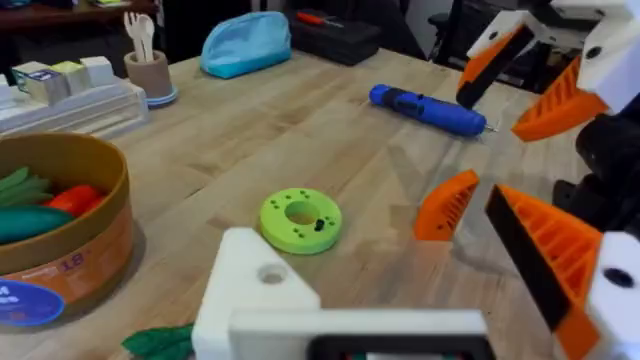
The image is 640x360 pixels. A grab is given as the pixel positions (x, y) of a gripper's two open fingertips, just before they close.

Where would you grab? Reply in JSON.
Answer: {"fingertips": [[424, 191], [474, 203]]}

